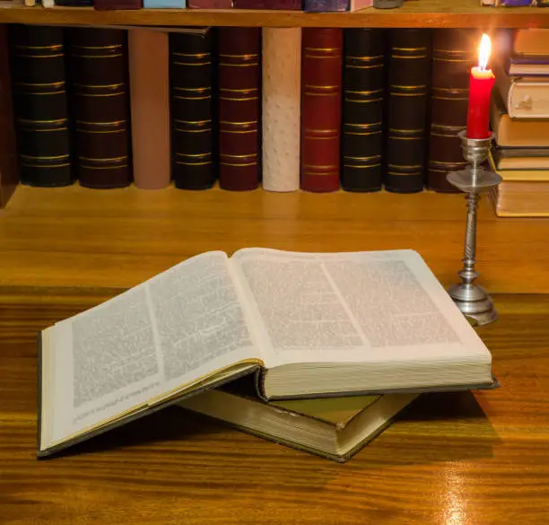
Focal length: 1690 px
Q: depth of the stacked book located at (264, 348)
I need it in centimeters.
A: 135
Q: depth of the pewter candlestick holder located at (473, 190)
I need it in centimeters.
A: 151
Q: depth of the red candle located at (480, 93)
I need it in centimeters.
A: 149
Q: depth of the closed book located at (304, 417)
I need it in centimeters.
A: 133
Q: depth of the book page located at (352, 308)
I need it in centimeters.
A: 144
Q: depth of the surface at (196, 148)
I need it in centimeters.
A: 205
